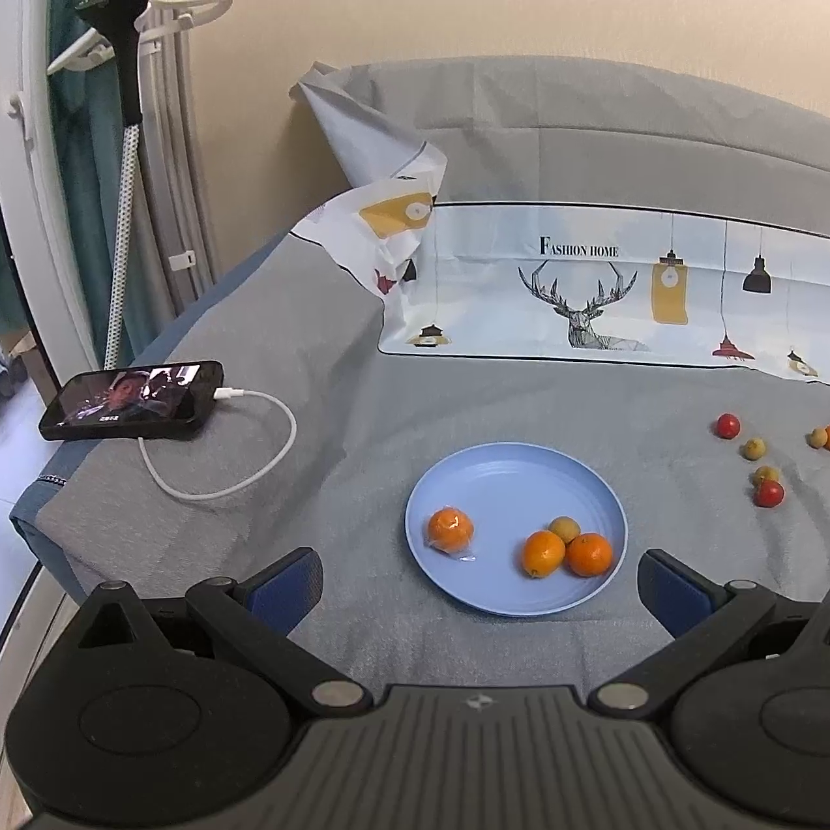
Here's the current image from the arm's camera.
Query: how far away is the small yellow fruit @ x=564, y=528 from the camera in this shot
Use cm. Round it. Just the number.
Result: 42
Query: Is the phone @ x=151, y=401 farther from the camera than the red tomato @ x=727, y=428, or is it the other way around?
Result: red tomato
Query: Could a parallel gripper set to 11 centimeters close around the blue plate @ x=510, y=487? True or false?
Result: False
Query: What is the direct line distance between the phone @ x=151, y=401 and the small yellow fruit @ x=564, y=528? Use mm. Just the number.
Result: 351
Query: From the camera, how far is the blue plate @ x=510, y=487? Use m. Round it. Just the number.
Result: 0.48
